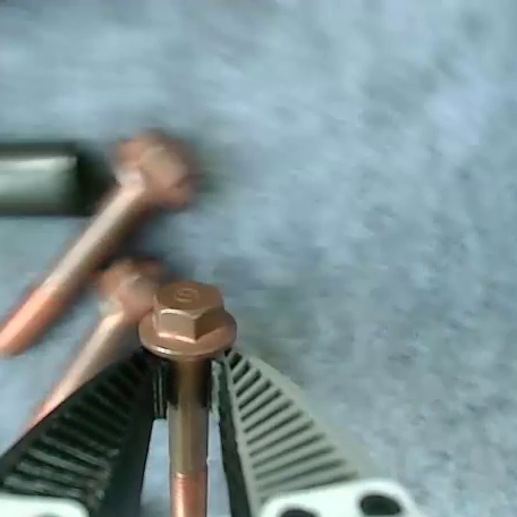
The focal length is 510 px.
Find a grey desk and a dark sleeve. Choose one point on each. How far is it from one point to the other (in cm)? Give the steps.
Grey desk: at (410, 170), depth ≈ 11.6 cm
Dark sleeve: at (2, 178), depth ≈ 12.1 cm
Offset in the image plane ≈ 9.4 cm
Depth offset = 12.1 - 11.6 = 0.5 cm
Total distance = sqrt(offset in the image plane^2 + depth offset^2) = sqrt(9.4^2 + 0.5^2) = 9.4 cm
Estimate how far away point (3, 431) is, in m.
0.156
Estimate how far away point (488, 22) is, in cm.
10.4
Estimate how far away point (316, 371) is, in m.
0.134
